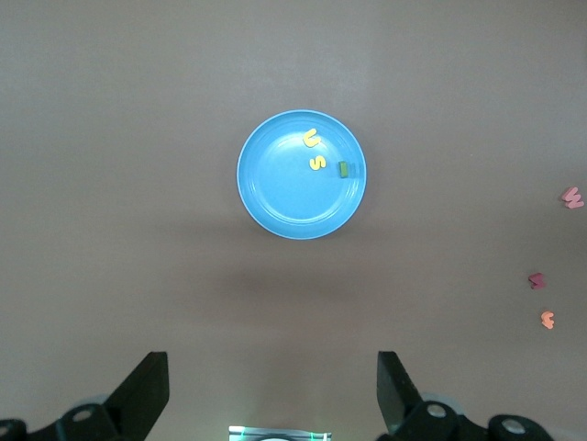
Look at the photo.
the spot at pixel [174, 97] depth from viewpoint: 0.54 meters
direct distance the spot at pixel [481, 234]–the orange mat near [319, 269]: no orange mat in this image
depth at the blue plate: 0.56 meters
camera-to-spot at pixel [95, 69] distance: 0.52 meters
